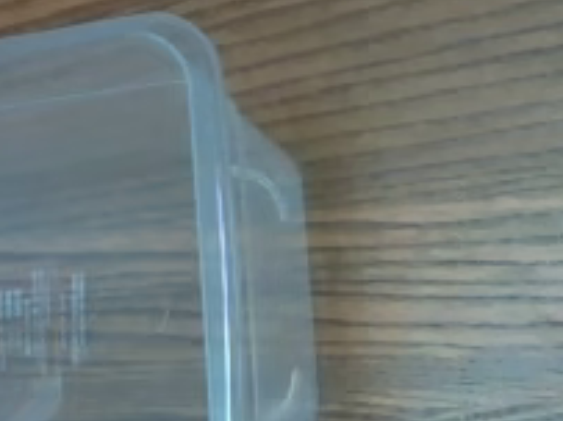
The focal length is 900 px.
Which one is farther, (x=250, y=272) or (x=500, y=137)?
(x=500, y=137)

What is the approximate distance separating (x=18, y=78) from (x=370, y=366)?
145 mm

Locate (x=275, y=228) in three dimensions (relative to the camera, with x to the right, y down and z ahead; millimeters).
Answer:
(-1, 7, 312)

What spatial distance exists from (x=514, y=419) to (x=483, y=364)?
22 mm

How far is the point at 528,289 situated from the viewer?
302 mm

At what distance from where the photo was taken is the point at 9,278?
0.378m

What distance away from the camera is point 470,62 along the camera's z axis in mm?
327

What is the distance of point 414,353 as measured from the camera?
1.024ft

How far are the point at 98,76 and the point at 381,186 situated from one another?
0.103 metres

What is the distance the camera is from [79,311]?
0.364 metres

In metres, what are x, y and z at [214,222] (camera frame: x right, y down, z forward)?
(-0.016, 0.004, 0.245)

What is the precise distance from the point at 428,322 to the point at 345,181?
0.061m

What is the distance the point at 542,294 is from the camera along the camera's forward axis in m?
0.300

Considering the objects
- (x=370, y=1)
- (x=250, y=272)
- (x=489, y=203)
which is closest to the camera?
(x=250, y=272)

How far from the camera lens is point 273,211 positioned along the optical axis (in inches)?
12.16

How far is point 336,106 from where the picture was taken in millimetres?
342

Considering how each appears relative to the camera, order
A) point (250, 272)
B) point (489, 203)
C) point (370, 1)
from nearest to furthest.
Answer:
point (250, 272) → point (489, 203) → point (370, 1)

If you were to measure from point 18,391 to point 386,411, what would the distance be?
0.148 metres

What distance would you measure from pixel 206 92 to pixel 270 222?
6.8 cm

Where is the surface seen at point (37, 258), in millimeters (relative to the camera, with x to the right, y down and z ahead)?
(-93, 20, 375)

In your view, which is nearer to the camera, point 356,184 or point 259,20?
point 356,184

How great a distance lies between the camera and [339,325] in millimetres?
325
